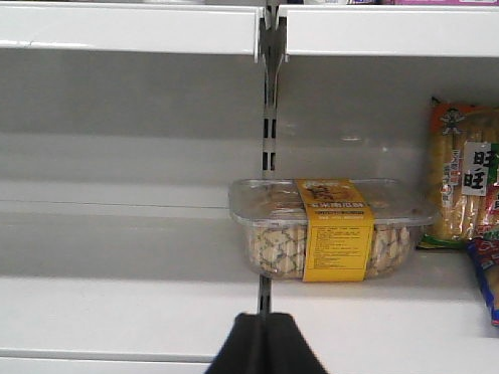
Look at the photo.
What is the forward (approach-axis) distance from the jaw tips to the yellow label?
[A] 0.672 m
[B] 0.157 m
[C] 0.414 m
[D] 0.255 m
[C] 0.414 m
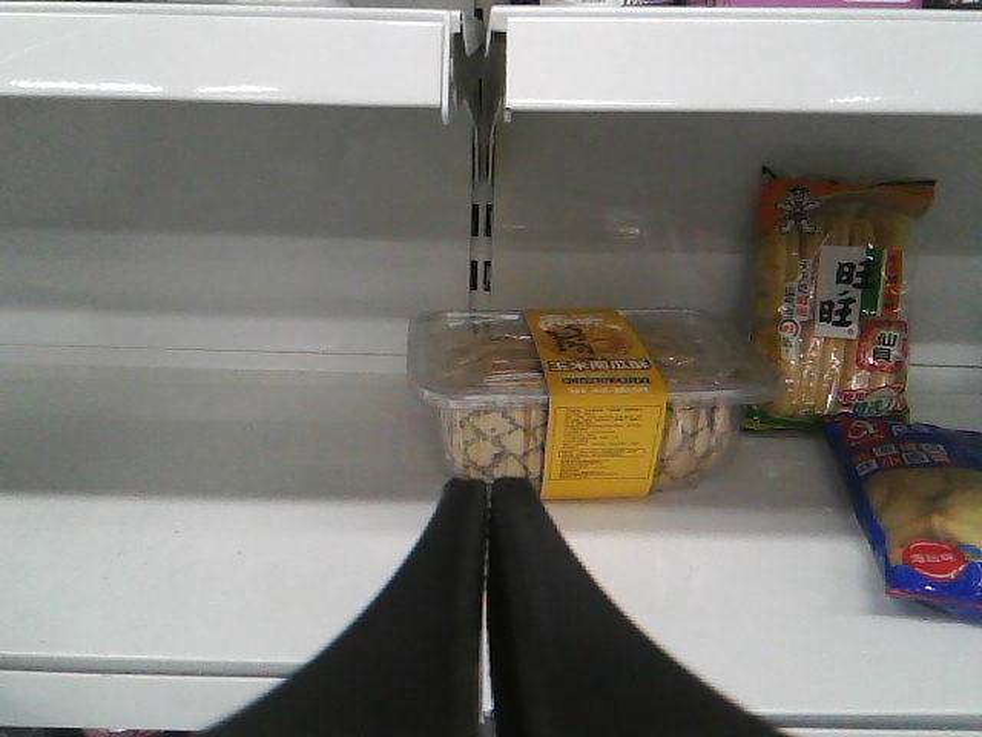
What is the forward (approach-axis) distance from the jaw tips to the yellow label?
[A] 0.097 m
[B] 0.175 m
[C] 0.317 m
[C] 0.317 m
